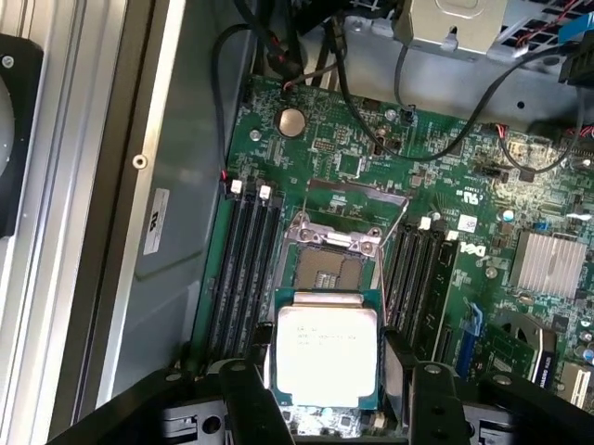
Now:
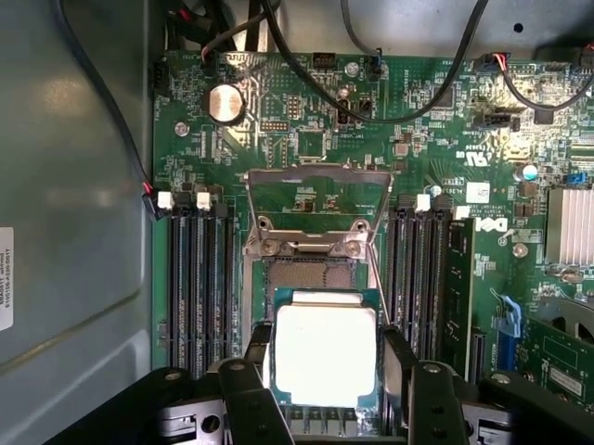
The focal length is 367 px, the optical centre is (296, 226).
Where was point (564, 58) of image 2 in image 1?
[549, 136]
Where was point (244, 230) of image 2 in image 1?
[287, 219]
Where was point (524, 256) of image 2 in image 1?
[494, 277]
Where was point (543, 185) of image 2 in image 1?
[517, 227]
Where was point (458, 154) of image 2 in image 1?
[457, 192]
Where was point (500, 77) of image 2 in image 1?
[498, 141]
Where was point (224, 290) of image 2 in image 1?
[264, 262]
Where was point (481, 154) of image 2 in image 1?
[475, 195]
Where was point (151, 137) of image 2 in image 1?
[231, 137]
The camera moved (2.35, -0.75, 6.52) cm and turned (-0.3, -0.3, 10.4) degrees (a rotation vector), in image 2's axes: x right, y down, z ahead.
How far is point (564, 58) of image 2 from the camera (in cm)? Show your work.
Same point in image 1: (549, 136)
Lens distortion: small
Corrected for the turn = (549, 136) rotated by (0.3, 0.3, -10.4) degrees = (532, 89)
Disparity in x = 532 - 564 = -32 px
Pixels from centre = 532 - 296 = 236 px
Depth = (focal length * move right - pixels from centre * move ahead) / disparity = (367 * 2.35 - 236 * 6.52) / (-32) = (862.45 - 1538.72) / (-32) = -676.27 / (-32) = 21.1 cm
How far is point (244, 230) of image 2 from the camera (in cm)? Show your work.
Same point in image 1: (287, 219)
Lens distortion: small
Corrected for the turn = (287, 219) rotated by (0.3, 0.3, -10.4) degrees = (288, 219)
Disparity in x = 288 - 244 = 44 px
Pixels from centre = 288 - 296 = -8 px
Depth = (focal length * move right - pixels from centre * move ahead) / disparity = (367 * 2.35 - (-8) * 6.52) / 44 = (862.45 - (-52.16)) / 44 = 914.61 / 44 = 20.8 cm
